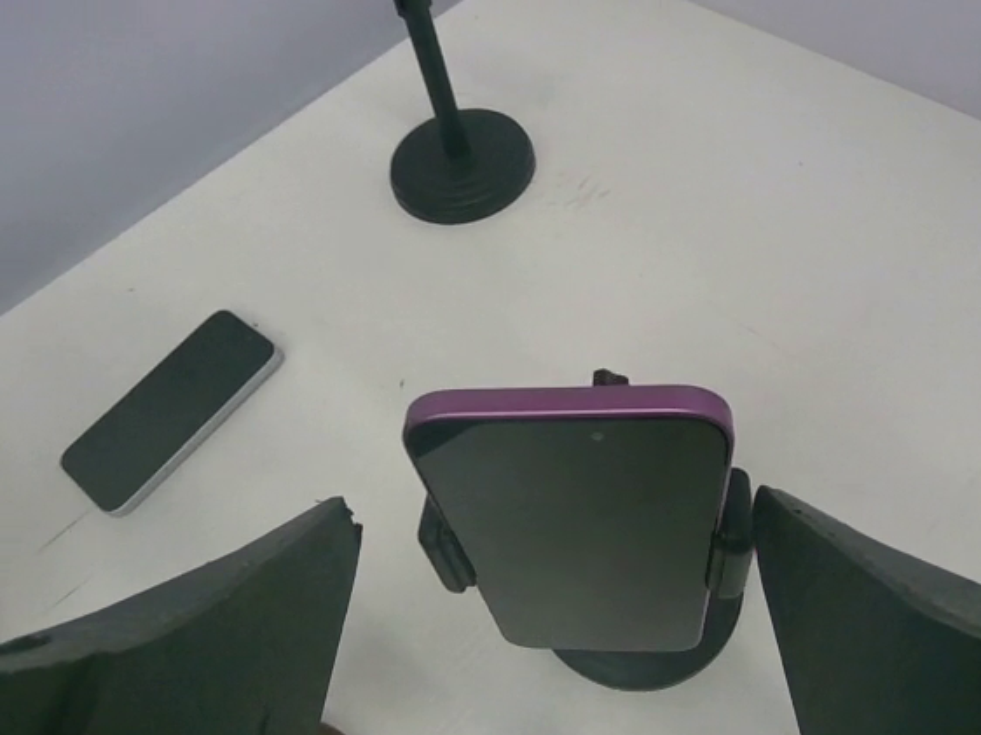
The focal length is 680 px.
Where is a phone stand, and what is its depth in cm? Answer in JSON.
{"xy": [639, 667], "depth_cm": 33.1}
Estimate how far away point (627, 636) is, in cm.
23.2
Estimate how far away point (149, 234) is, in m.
0.53
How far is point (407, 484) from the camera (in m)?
0.41
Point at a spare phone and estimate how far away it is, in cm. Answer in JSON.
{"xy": [170, 412], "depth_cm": 43.9}
